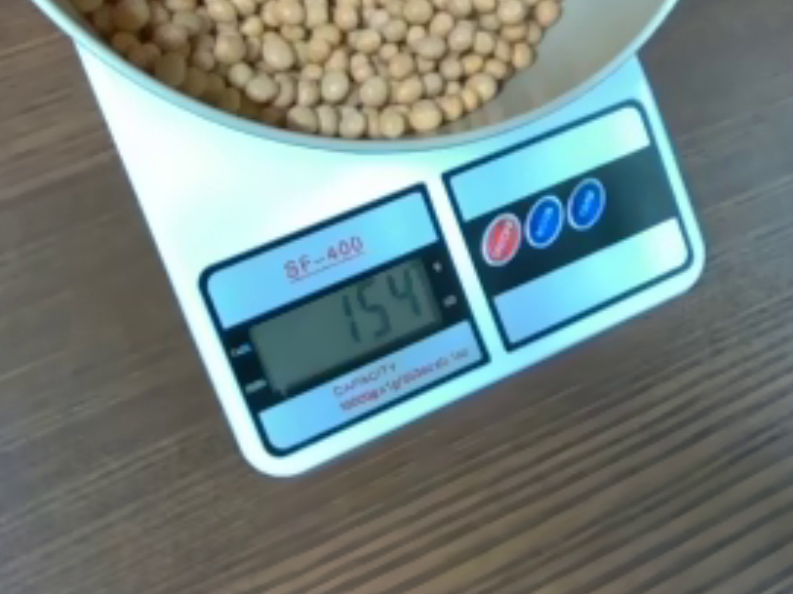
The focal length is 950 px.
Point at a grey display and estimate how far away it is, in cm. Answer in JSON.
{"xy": [352, 320], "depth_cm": 26.3}
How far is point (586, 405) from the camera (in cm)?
29.6
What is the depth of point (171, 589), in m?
0.260
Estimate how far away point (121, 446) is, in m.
0.260
